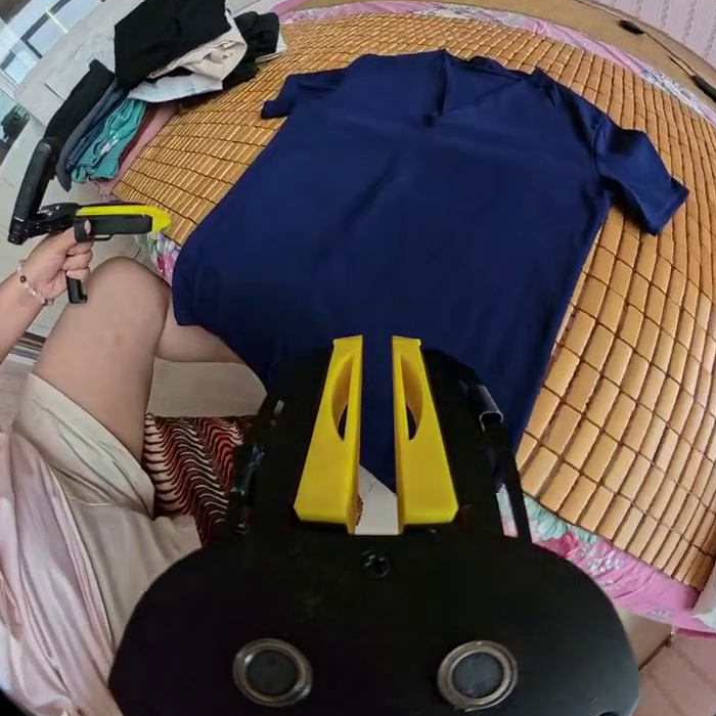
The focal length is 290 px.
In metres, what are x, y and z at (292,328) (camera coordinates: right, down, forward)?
(-0.065, -0.028, 0.279)

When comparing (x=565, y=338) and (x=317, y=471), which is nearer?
(x=317, y=471)

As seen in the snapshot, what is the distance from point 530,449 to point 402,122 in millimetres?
413

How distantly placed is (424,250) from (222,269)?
0.792ft

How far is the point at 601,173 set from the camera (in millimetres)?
212

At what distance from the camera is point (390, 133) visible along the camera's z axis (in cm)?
30.1

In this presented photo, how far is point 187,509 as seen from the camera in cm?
31.8

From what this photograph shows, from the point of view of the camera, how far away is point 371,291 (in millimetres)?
262

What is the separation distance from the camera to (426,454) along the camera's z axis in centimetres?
7.1

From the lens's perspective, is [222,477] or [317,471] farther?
[222,477]

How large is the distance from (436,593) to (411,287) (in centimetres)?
23.9

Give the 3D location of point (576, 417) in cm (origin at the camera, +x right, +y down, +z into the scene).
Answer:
(18.5, 5.5, 19.9)

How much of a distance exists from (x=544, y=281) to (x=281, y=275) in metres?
0.261

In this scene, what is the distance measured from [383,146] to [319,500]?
1.248ft

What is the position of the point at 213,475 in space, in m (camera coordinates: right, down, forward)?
(-0.224, 0.181, 0.394)

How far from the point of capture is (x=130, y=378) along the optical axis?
35.6cm

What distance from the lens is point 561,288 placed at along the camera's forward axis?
211 mm

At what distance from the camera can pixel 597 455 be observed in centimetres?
18.7

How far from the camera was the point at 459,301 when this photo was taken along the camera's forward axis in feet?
0.780

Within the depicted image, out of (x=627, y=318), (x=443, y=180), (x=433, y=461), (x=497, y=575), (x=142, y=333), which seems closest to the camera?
(x=497, y=575)

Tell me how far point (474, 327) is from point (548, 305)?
0.072 meters

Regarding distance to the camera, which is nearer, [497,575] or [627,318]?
[497,575]

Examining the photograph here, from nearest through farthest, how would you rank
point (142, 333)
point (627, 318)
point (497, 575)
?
point (497, 575) → point (627, 318) → point (142, 333)
